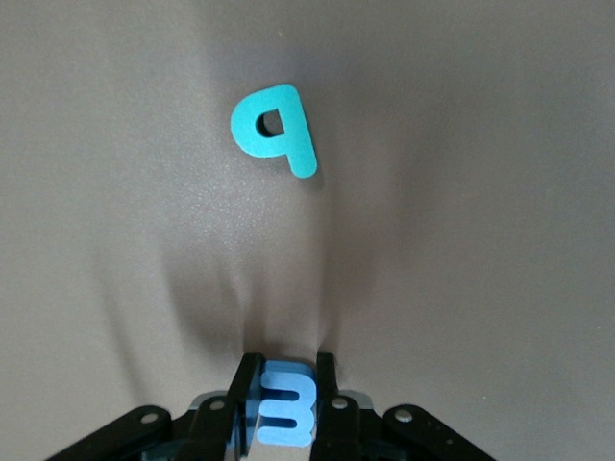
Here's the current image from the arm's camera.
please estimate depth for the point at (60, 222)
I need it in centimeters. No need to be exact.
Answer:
around 14 cm
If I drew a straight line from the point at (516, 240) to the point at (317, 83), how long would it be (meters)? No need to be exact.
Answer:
around 0.09 m
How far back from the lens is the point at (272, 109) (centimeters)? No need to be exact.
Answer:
around 12 cm
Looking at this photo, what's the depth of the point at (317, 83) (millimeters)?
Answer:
around 125 mm
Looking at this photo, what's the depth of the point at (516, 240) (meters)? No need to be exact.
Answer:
around 0.14 m
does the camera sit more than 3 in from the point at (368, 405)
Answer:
yep
